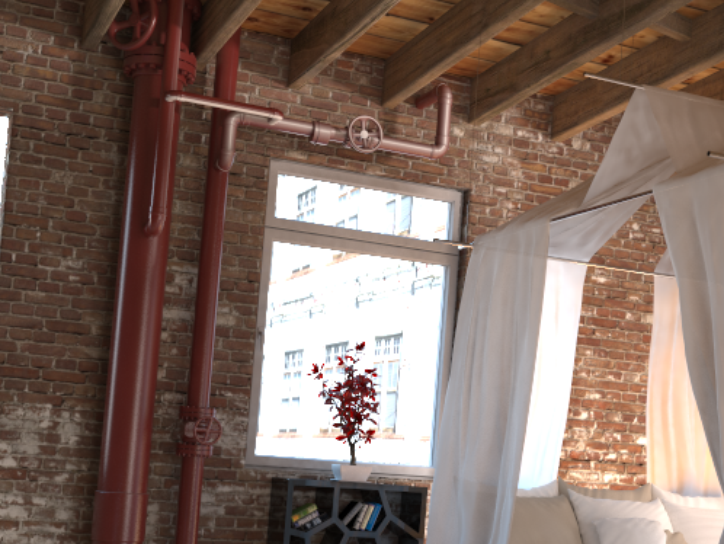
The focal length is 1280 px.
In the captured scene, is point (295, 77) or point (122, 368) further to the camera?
point (295, 77)

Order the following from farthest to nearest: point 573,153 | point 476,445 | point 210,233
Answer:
point 573,153
point 210,233
point 476,445

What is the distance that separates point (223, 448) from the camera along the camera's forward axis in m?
7.21

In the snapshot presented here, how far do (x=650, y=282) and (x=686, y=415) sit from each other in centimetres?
173

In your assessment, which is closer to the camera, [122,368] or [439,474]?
[439,474]

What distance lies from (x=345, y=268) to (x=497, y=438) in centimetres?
205

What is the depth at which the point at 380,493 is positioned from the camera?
284 inches

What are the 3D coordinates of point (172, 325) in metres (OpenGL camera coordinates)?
(-1.04, -0.30, -7.18)

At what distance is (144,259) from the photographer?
6.85 m

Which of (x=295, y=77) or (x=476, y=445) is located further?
(x=295, y=77)

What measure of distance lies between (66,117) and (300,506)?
2474 mm

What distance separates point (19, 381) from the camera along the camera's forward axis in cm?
685

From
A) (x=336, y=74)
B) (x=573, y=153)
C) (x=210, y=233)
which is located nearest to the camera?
(x=210, y=233)

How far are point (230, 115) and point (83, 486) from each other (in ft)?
6.99

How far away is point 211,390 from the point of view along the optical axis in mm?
7222

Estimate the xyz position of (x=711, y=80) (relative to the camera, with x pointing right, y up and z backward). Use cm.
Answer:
(209, 114, -767)

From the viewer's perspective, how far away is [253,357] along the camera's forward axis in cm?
741

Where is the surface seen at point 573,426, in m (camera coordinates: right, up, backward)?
(1.35, -0.99, -8.06)

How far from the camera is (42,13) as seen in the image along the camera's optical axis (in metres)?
7.12

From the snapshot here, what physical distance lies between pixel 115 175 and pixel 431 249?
1.95 m

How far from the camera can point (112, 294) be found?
23.2 ft

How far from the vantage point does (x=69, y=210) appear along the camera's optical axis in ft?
23.1

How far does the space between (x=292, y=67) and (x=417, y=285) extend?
1490 millimetres
